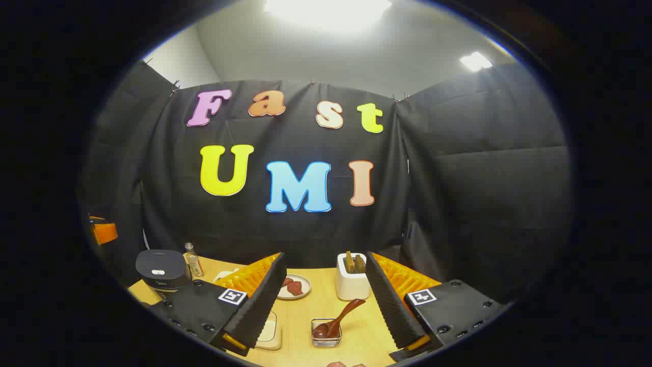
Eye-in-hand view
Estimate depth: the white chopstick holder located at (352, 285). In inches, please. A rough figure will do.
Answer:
approximately 19 in
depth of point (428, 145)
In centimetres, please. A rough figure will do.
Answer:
approximately 94 cm
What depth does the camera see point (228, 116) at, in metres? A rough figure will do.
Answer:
approximately 0.83 m
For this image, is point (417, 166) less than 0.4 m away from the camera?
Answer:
no
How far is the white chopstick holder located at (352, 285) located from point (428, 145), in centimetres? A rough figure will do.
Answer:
approximately 105 cm
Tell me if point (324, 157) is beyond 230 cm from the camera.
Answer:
no
